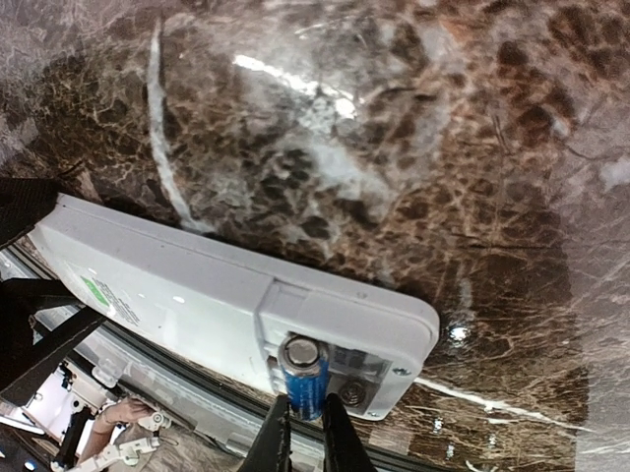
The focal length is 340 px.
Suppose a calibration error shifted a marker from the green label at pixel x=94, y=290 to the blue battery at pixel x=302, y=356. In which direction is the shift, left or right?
Right
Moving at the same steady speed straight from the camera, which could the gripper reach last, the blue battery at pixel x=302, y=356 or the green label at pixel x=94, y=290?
The green label
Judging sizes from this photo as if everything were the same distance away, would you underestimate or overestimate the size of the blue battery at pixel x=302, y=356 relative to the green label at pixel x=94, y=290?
Overestimate
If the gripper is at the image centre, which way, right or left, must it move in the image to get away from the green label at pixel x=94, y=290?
Right
